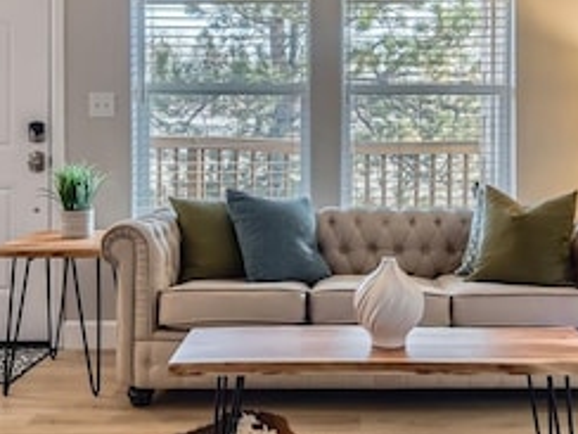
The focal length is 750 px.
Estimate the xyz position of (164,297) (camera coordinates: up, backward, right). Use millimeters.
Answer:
(-311, -3089, -484)

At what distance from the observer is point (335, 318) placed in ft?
9.99

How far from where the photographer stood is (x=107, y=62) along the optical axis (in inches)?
153

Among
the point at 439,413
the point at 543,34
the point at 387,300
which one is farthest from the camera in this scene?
the point at 543,34

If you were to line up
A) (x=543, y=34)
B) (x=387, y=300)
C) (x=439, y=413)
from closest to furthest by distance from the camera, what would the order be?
(x=387, y=300)
(x=439, y=413)
(x=543, y=34)

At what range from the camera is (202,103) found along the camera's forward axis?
12.7 ft

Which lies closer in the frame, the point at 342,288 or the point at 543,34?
the point at 342,288

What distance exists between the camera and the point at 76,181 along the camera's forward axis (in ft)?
11.3

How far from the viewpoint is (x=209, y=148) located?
3.89 m

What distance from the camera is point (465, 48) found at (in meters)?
3.76

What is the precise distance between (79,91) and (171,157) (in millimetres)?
569

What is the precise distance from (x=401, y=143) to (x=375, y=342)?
1.80m

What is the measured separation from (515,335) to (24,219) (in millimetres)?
2636

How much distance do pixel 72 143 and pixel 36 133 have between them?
18 centimetres

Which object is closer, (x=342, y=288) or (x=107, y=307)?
(x=342, y=288)

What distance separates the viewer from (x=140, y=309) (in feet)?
10.1

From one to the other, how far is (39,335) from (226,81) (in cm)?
160

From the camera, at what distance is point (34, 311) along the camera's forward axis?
158 inches

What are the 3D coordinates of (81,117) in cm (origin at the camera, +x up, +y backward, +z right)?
(52, -390, -104)

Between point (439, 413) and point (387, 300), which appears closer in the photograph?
point (387, 300)

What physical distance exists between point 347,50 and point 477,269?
4.36ft

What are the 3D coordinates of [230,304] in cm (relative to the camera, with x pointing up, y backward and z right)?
(-34, -306, -22)

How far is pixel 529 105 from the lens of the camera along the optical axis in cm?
372
